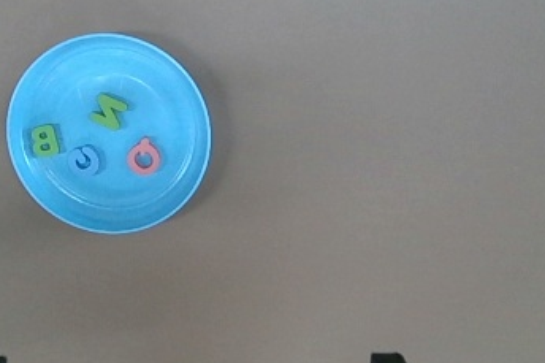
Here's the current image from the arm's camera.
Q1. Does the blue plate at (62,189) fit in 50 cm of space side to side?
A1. Yes

